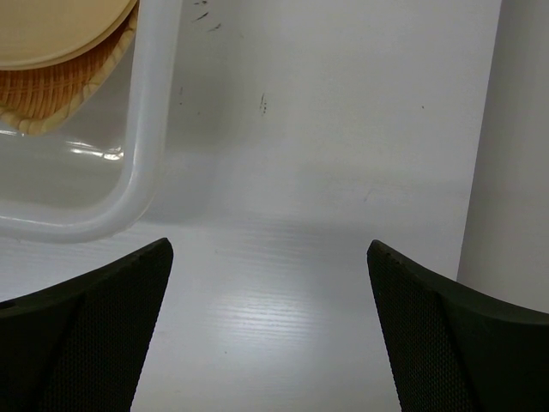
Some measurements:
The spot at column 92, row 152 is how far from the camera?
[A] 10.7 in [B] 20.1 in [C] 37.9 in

A

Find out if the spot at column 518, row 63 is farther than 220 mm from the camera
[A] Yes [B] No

A

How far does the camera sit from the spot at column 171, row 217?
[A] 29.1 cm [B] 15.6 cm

A

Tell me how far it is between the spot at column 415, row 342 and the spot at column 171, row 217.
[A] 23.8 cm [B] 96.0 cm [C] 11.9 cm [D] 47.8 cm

A

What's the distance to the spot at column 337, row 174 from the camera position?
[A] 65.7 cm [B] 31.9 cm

B

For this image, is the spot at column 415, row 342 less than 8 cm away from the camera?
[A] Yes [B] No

B

